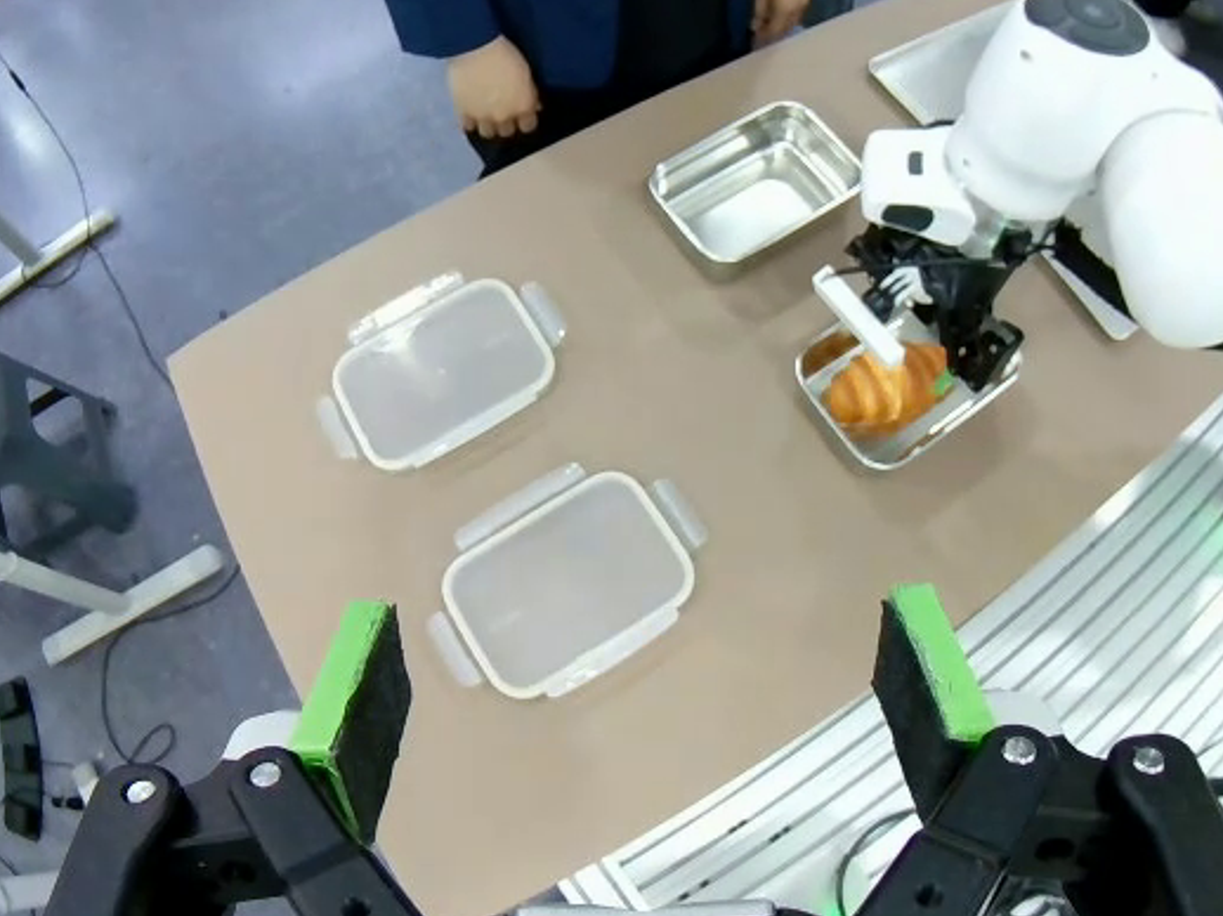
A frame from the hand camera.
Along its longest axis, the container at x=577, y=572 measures 0.238 meters.
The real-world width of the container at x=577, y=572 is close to 0.163 meters.
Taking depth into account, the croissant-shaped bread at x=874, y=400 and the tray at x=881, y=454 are 0.051 meters apart.
